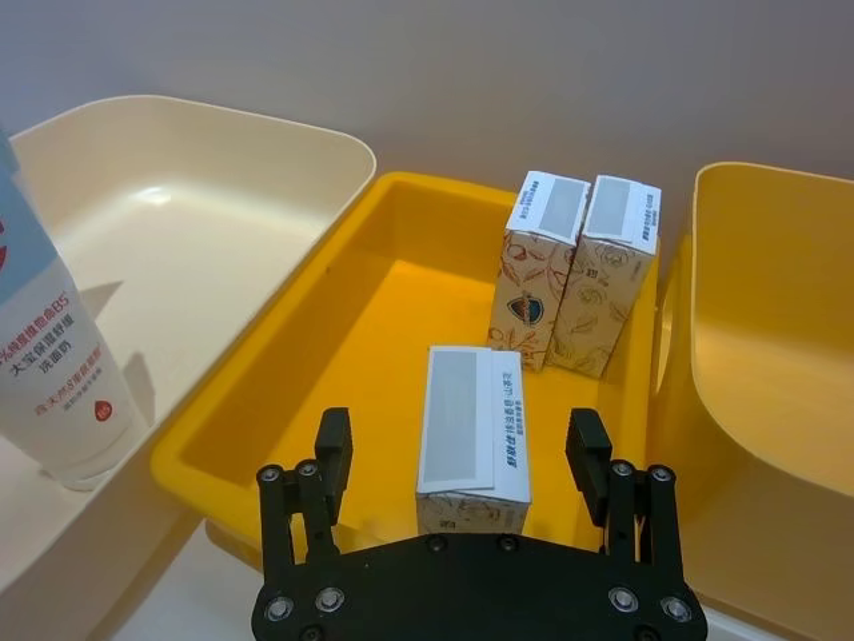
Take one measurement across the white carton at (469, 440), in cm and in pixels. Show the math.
Actual size ≈ 3.3 cm
Edge pixels: (422, 440), (525, 440)
Size in pixels = 525 − 422 = 103 px
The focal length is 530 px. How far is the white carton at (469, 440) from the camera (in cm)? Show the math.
Depth = focal length × actual size / size in pixels = 530 × 3.3 / 103 = 17.0 cm
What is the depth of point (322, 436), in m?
0.154
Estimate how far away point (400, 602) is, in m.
0.108
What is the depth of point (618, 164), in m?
0.320
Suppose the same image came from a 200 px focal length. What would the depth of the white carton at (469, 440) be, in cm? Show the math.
Depth = focal length × actual size / size in pixels = 200 × 3.3 / 103 = 6.4 cm
